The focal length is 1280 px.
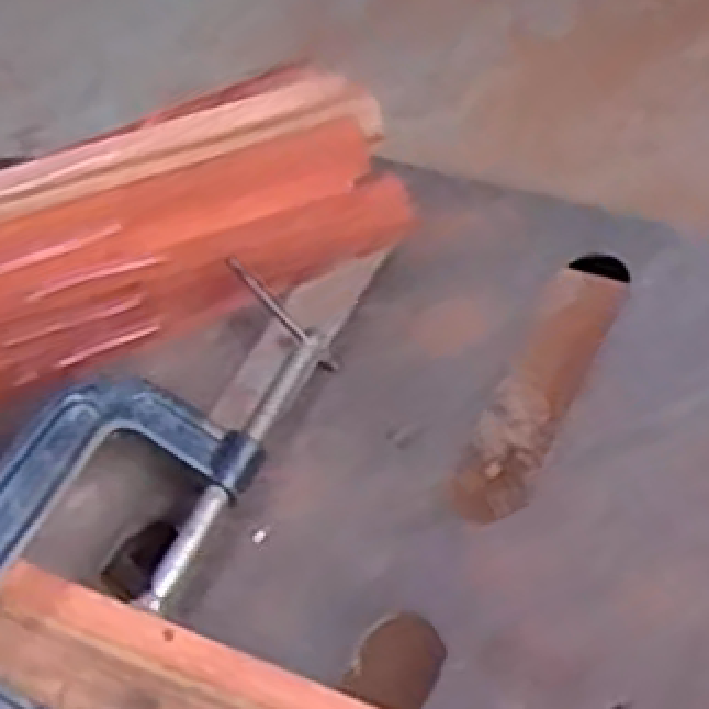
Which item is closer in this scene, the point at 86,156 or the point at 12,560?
the point at 12,560

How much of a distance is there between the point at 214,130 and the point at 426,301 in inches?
6.14

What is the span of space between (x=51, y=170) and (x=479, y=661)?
1.191 ft

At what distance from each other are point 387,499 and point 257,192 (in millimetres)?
186

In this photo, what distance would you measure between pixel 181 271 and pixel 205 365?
0.06 metres

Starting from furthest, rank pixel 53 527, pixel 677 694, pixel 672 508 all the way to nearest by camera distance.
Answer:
pixel 53 527, pixel 672 508, pixel 677 694

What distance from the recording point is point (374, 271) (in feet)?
2.48

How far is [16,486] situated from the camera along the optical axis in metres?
0.62

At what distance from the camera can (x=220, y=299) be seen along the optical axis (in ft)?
2.41

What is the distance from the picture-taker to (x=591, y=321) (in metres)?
0.72

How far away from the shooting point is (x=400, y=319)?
74.0 centimetres

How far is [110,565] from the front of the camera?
28.67 inches

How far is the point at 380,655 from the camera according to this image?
1.996 ft

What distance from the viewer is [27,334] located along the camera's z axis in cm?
72.0

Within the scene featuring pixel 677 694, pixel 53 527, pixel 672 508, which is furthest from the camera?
pixel 53 527

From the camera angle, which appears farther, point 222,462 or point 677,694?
point 222,462

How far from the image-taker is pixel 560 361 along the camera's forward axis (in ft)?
2.29

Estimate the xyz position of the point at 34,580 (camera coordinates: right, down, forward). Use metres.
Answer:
(-0.153, 0.108, 0.627)

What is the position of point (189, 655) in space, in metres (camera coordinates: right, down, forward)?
(-0.074, 0.136, 0.590)

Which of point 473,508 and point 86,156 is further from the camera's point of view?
point 86,156

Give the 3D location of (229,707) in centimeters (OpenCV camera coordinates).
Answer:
(-5.4, 15.2, 56.0)

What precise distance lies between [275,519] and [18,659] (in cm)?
14.1

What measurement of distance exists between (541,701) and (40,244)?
363 millimetres
